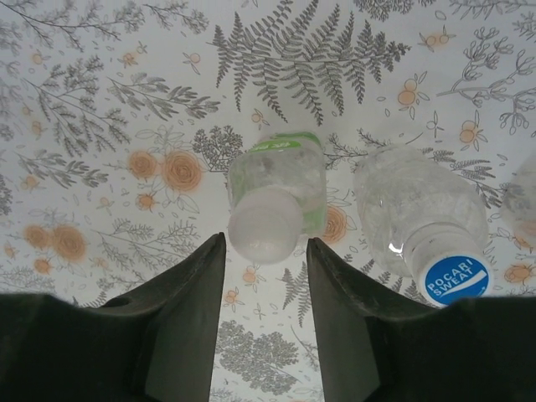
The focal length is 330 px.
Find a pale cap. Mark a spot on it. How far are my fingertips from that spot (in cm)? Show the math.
Where the fingertips would meet: at (265, 242), depth ≈ 14.9 cm
Pale cap: at (265, 221), depth ≈ 14.4 cm
Ahead = object depth - fingertip depth = 14.4 - 14.9 = -0.5 cm
Right of the fingertips ≈ 0.0 cm
Down from the fingertips ≈ -1.0 cm
Total distance = √(ahead² + right² + down²) = √((-0.5)² + 0.0² + (-1.0)²) = 1.1 cm
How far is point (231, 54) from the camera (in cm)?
27.9
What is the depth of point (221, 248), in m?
0.133
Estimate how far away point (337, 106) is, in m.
0.276
